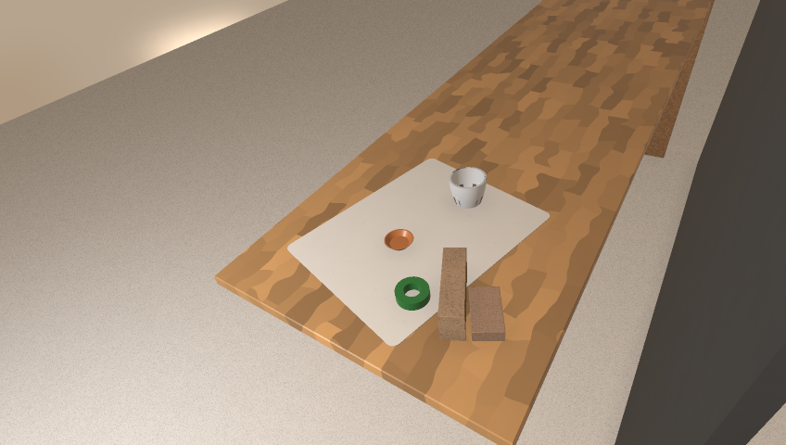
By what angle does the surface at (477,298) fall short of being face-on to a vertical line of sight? around 0 degrees
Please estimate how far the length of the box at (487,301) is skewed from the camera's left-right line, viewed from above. around 85 degrees
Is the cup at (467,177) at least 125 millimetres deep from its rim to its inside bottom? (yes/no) no
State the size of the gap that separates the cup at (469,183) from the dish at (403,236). around 132 millimetres
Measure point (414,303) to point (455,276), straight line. around 88 millimetres
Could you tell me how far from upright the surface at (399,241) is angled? around 89 degrees
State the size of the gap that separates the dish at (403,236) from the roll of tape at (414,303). around 82 millimetres
